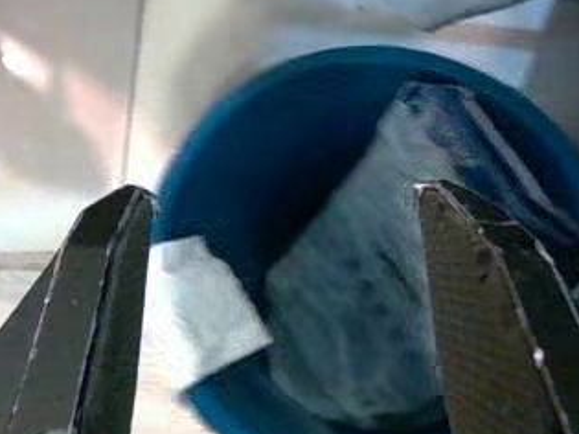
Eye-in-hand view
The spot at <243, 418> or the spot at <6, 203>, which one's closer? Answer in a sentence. Between the spot at <6, 203> and the spot at <243, 418>, the one closer to the camera is the spot at <243, 418>.
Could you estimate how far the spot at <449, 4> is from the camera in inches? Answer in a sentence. The z-distance from the camera to the spot at <449, 4> is 24.8 inches.
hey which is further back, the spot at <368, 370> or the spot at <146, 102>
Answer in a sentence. Checking the spot at <368, 370> against the spot at <146, 102>, the farther from the camera turns out to be the spot at <146, 102>.
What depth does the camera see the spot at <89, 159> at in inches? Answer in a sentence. From where the picture was taken, the spot at <89, 159> is about 34.1 inches away.
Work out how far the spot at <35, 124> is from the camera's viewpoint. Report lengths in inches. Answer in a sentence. The camera sees the spot at <35, 124> at a depth of 35.0 inches.
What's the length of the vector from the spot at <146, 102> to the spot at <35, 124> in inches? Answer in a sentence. As the crow flies, the spot at <146, 102> to the spot at <35, 124> is 5.6 inches.
